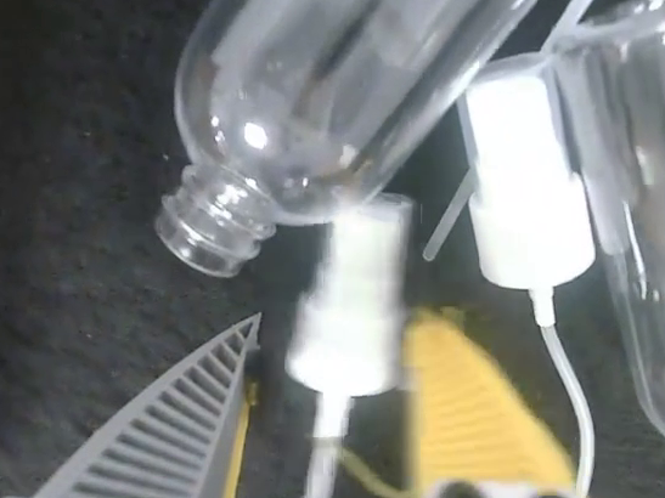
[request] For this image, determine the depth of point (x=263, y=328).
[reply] Approximately 142mm.
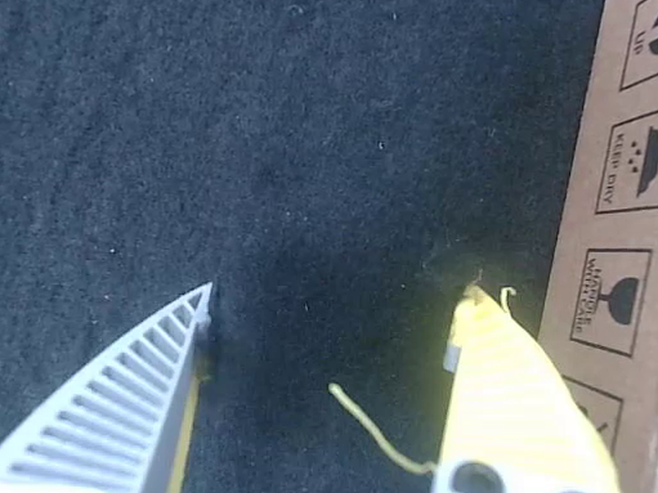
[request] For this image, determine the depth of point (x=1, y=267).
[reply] Approximately 140mm.
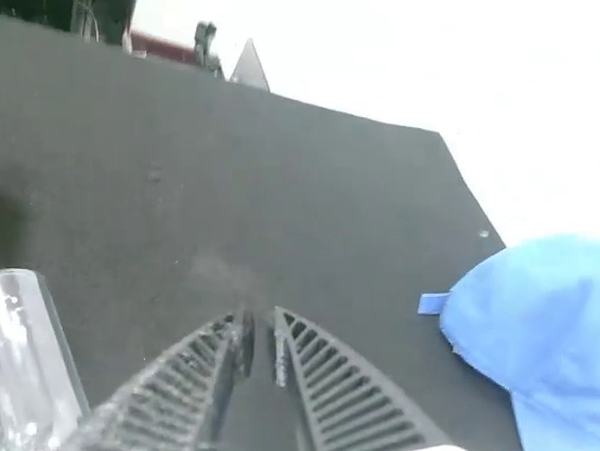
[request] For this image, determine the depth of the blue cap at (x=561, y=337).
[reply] Approximately 364mm.
